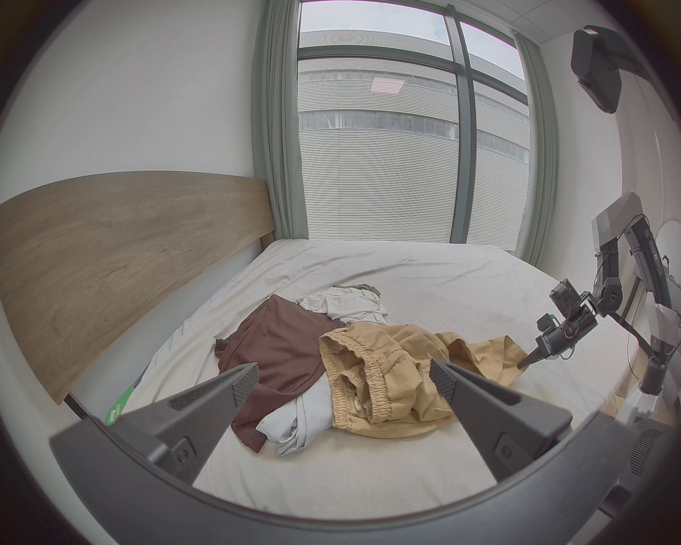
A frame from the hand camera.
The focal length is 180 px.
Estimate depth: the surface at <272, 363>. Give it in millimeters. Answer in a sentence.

The range from the camera to the surface at <272, 363> is 332 millimeters.

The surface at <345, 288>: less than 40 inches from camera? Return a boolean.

true

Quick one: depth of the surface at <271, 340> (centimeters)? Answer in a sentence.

The depth of the surface at <271, 340> is 38.6 centimeters.

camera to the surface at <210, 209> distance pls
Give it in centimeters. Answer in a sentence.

The surface at <210, 209> lies at roughly 66.1 centimeters from the camera.

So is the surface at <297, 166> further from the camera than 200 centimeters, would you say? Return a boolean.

false

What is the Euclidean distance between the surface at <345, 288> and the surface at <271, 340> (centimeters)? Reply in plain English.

Straight-line distance, the surface at <345, 288> to the surface at <271, 340>: 33.6 centimeters.

